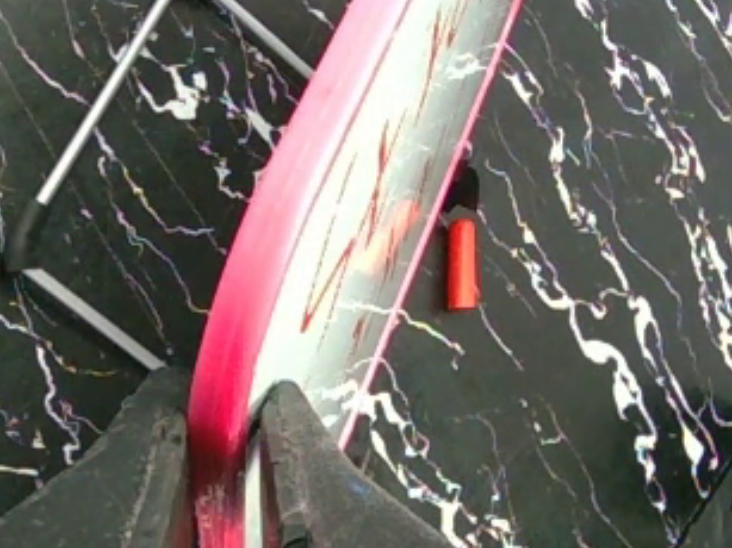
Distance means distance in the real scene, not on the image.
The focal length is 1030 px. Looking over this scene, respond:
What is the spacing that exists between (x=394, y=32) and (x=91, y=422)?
0.256 meters

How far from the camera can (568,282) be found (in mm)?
534

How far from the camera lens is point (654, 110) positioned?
61.9cm

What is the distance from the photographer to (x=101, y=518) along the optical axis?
0.088 meters

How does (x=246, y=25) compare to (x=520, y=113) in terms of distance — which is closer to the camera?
(x=246, y=25)

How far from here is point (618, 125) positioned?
592 millimetres

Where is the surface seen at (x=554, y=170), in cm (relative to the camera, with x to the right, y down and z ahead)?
(9.5, -5.3, 54.5)

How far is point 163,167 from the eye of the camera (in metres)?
0.388

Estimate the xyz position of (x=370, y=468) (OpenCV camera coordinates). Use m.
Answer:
(0.001, 0.079, 0.425)

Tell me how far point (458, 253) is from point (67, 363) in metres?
0.195

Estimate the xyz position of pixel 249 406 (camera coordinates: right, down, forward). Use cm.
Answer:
(-1.4, 1.5, 11.9)

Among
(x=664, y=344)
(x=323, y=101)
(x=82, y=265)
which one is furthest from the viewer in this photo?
(x=664, y=344)

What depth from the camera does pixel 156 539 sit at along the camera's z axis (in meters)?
0.089

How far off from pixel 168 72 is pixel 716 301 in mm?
366

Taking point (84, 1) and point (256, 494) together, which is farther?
point (84, 1)

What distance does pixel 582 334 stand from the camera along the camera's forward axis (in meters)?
0.533

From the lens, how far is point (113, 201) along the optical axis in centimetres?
37.1

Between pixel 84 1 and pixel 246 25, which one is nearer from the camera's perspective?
pixel 84 1

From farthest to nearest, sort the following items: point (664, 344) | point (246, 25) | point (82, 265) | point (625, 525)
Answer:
1. point (664, 344)
2. point (625, 525)
3. point (246, 25)
4. point (82, 265)

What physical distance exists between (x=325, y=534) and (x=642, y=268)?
514mm

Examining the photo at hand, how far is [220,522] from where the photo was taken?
126mm

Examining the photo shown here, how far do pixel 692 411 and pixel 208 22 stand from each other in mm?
340

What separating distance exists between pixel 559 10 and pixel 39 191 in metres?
0.335
